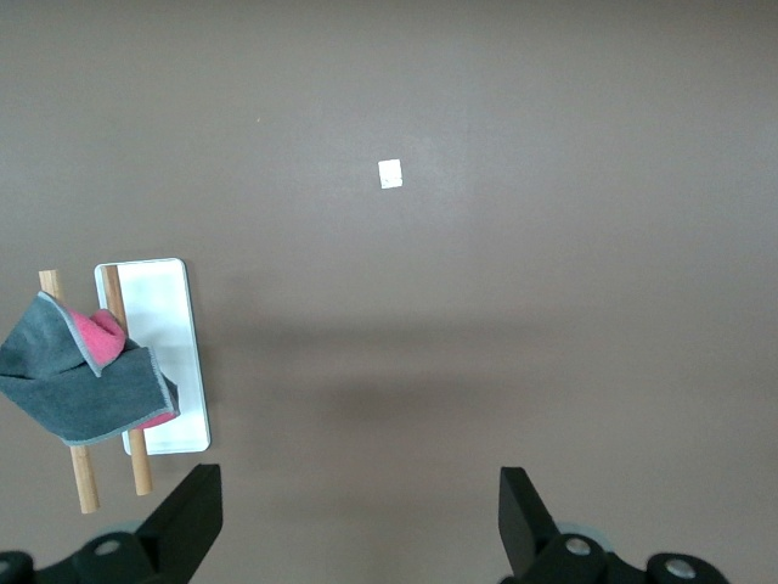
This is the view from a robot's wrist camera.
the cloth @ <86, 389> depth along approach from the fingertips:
26.4 cm
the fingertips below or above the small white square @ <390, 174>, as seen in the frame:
Below
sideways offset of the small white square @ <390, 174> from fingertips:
Right 0.7 cm
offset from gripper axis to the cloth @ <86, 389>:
Left 27.3 cm, then down 4.7 cm
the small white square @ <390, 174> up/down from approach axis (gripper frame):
Up 16.9 cm
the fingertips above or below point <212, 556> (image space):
Above
